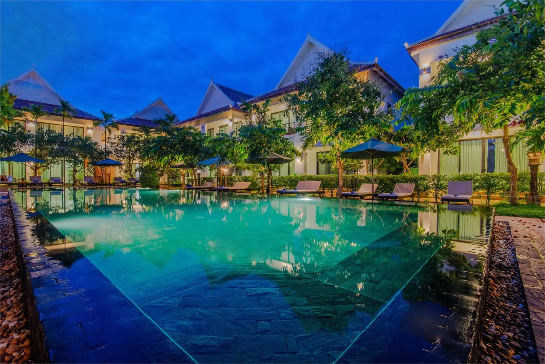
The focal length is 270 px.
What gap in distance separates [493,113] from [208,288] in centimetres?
816

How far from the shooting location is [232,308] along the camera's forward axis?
2.13 meters

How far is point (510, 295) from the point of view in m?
2.77

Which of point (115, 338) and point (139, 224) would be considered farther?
point (139, 224)

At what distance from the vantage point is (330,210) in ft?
27.6

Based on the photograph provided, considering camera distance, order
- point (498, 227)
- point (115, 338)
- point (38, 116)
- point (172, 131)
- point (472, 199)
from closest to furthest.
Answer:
1. point (115, 338)
2. point (498, 227)
3. point (472, 199)
4. point (172, 131)
5. point (38, 116)

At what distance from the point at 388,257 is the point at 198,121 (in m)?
27.6

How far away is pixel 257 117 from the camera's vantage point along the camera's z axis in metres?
15.7

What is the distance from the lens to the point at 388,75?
1858cm

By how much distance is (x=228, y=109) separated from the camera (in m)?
24.1

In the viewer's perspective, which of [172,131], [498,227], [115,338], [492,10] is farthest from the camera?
[172,131]

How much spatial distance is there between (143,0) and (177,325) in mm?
17722

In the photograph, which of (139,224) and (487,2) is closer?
(139,224)

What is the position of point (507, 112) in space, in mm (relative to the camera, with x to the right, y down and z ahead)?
(5120, -1519, 5875)

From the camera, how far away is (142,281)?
2.80 metres

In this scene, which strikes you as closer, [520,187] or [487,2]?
[520,187]

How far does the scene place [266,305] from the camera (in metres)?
2.19

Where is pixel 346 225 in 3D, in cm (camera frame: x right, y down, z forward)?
(163, 97, 596)

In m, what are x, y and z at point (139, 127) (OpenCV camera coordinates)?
(-15.71, -6.40, 31.89)

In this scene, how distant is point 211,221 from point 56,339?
499 cm

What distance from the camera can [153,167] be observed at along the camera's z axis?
82.0 ft

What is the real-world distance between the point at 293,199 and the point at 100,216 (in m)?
7.52

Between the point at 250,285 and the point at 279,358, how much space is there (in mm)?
1123
